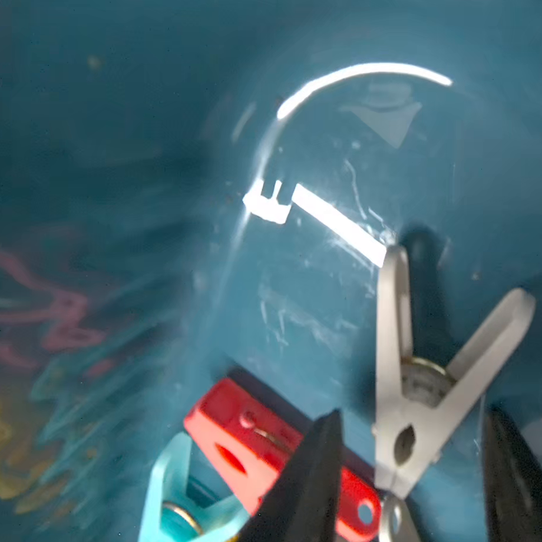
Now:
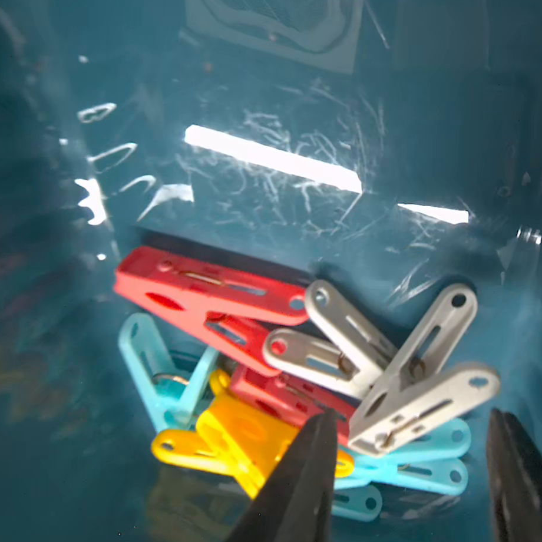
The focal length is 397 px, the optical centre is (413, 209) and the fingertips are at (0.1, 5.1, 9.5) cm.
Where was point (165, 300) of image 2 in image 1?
[232, 458]
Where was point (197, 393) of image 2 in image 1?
out of view
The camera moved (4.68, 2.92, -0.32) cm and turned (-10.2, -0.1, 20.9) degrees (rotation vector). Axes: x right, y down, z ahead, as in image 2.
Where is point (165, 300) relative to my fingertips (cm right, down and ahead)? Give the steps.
In image 1: (232, 458)
Lens distortion: small
With the camera's turn undone = (232, 458) rotated by (10.2, 0.1, -20.9) degrees = (329, 411)
Disparity in x = 329 - 165 = 164 px
Pixels from centre = 329 - 413 = -84 px
Depth = (focal length * move right - pixels from centre * move ahead) / disparity = (397 * 4.68 - (-84) * (-0.32)) / 164 = (1857.96 - 26.88) / 164 = 1831.08 / 164 = 11.2 cm
Right of the camera: about -7.0 cm
Down from the camera: about 2.4 cm
From the fingertips = (right, down, depth) - fingertips = (-7.0, 2.4, 11.2) - (0.1, 5.1, 9.5) = (-7.1, -2.7, 1.7) cm
Between the fingers? no
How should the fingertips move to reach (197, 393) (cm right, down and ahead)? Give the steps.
In image 1: out of view, so can't triangulate
Depth: about 13.8 cm
Right of the camera: about -7.5 cm
Down from the camera: about 6.0 cm
From the fingertips = (right, down, depth) - fingertips = (-7.5, 6.0, 13.8) - (0.1, 5.1, 9.5) = (-7.6, 0.9, 4.3) cm
Between the fingers? no
